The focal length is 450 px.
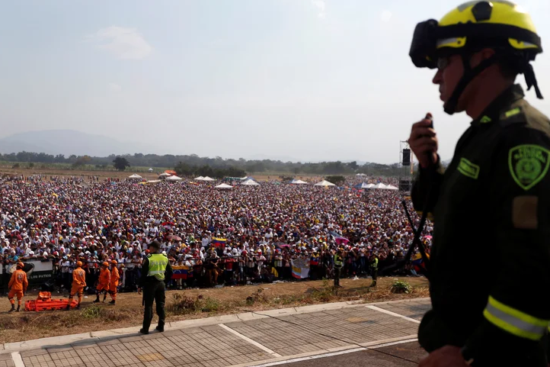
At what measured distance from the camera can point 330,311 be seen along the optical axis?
30.8 ft

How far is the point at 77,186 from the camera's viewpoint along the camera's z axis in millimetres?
43157

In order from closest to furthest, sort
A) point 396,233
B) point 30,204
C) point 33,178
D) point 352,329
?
point 352,329
point 396,233
point 30,204
point 33,178

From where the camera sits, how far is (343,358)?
658 centimetres

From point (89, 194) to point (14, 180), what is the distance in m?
18.2

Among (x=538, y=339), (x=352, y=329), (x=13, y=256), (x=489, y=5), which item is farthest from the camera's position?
(x=13, y=256)

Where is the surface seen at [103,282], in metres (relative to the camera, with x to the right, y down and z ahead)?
(-4.64, 2.69, 12.26)

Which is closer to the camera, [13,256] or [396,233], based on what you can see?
[13,256]

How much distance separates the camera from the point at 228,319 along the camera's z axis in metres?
8.68

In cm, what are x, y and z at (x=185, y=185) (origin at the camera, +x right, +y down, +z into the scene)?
(-979, 26, 4936)

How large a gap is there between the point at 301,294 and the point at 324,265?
11.9 ft

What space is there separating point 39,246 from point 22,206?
42.2ft

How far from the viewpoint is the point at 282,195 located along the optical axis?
42.4 m

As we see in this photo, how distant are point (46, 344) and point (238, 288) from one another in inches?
304

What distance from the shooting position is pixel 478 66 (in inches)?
60.1

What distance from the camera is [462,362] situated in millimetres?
1328

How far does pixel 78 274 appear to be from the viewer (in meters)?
11.5

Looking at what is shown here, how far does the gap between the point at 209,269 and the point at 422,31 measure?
1378 cm

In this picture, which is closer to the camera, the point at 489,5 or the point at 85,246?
the point at 489,5

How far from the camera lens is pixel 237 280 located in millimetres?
15499

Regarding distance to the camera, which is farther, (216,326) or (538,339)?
(216,326)

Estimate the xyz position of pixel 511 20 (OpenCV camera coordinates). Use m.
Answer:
(0.79, -0.55, 1.51)

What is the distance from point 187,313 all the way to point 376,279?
8243 millimetres
